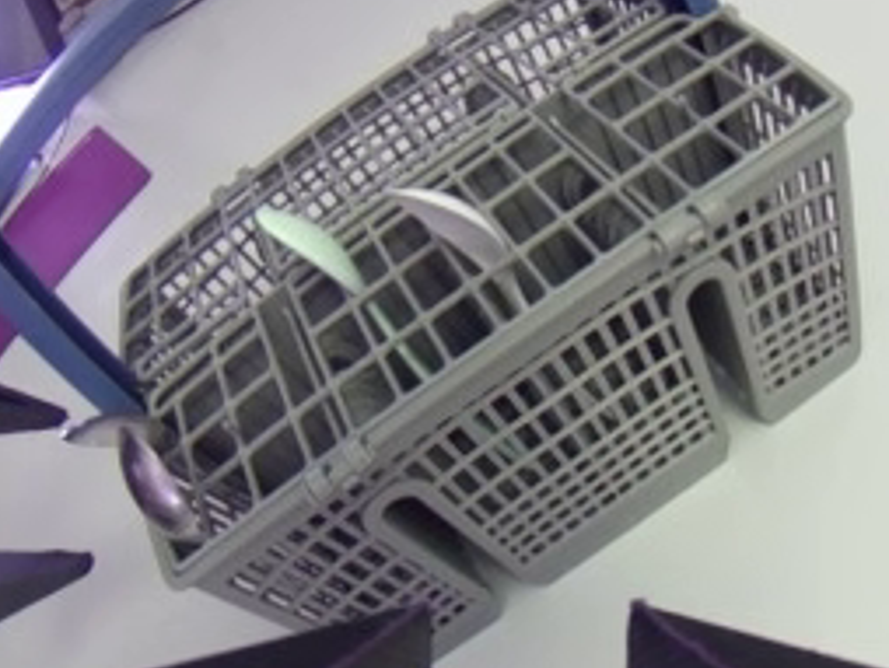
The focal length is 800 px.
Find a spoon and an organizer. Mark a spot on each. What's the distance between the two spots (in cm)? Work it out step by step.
Spoon: at (162, 494), depth ≈ 17.7 cm
Organizer: at (425, 431), depth ≈ 19.1 cm
Offset in the image plane ≈ 6.5 cm
Depth offset = 19.1 - 17.7 = 1.4 cm
Total distance = √(offset in the image plane² + depth offset²) = √(6.5² + 1.4²) = 6.6 cm
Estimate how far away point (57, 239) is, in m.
0.61
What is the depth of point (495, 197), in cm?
20.6
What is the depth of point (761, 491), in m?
0.27
